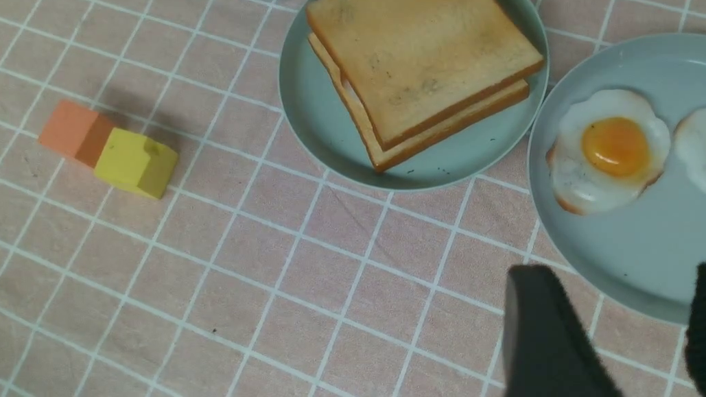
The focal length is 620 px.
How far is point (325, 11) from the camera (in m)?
0.415
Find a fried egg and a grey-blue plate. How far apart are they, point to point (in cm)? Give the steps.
Fried egg: at (608, 152), depth ≈ 39.3 cm
Grey-blue plate: at (636, 247), depth ≈ 38.0 cm
Gap in the image plane ≈ 5.9 cm
Depth gap = 39.3 − 38.0 = 1.3 cm
Total distance = √(gap in the image plane² + depth gap²) = √(5.9² + 1.3²) = 6.0 cm
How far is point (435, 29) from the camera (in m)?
0.404
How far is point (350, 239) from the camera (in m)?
0.412
